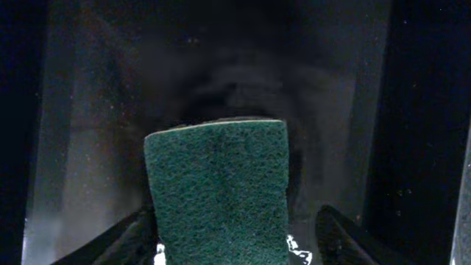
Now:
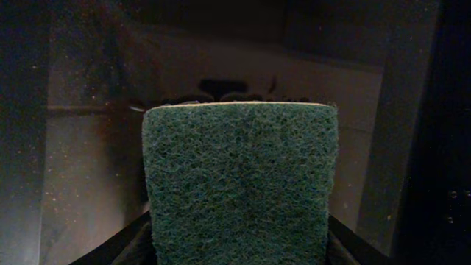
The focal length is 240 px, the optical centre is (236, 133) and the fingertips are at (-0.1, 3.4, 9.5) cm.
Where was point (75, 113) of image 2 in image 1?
[92, 128]
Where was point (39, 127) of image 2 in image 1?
[64, 140]
